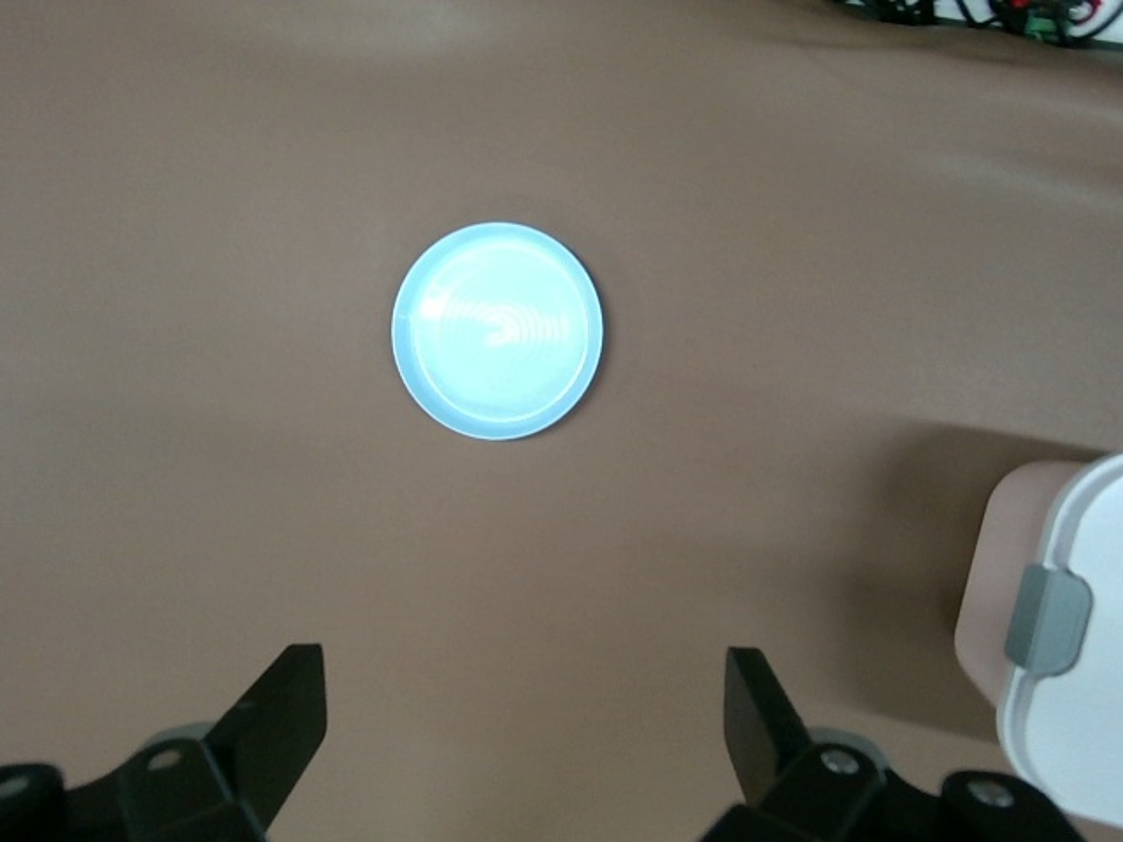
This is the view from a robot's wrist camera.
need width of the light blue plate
~184 millimeters
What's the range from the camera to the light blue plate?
~594 millimeters
